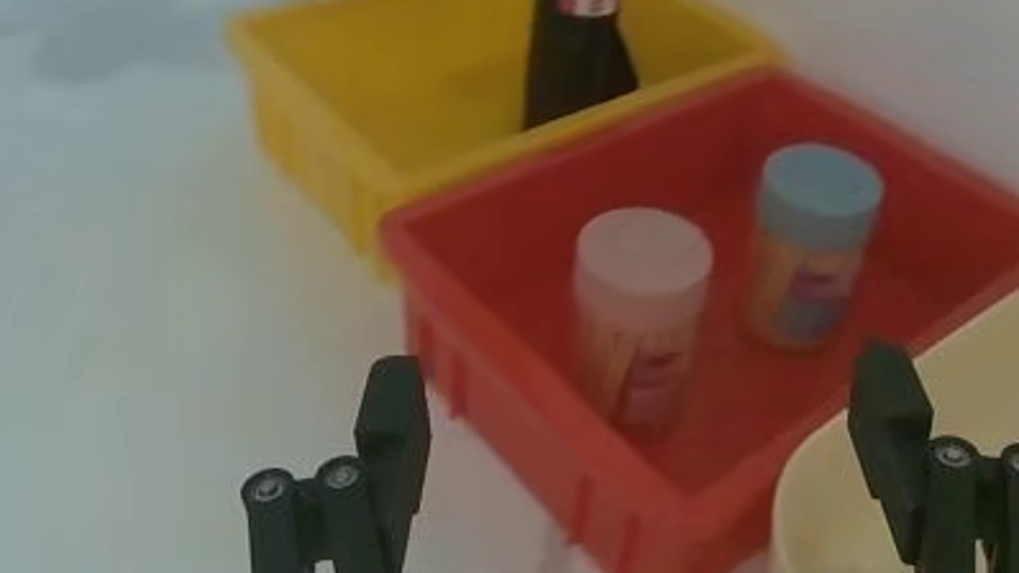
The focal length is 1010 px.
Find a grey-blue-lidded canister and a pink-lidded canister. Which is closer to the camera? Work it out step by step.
Grey-blue-lidded canister: pixel (818, 190), depth ~ 40.6 cm
Pink-lidded canister: pixel (641, 257), depth ~ 36.1 cm
Compare the depths: 36.1 < 40.6
Closer: pink-lidded canister
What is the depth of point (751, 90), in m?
0.502
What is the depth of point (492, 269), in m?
0.433
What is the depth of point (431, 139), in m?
0.552
